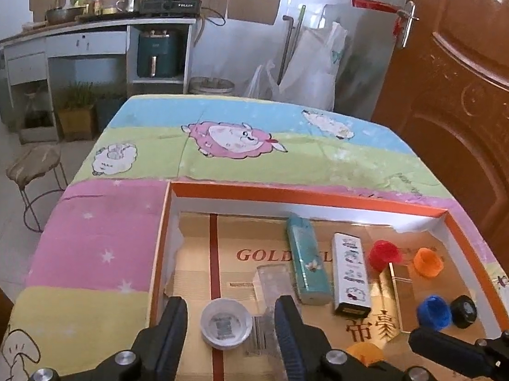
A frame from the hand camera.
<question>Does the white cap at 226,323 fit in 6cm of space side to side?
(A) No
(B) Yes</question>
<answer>(B) Yes</answer>
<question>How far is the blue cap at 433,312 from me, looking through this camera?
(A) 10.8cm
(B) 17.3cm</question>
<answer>(B) 17.3cm</answer>
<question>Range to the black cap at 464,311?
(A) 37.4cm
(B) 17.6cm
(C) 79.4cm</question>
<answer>(B) 17.6cm</answer>
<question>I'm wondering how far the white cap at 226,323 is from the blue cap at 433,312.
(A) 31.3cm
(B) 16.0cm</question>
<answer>(B) 16.0cm</answer>
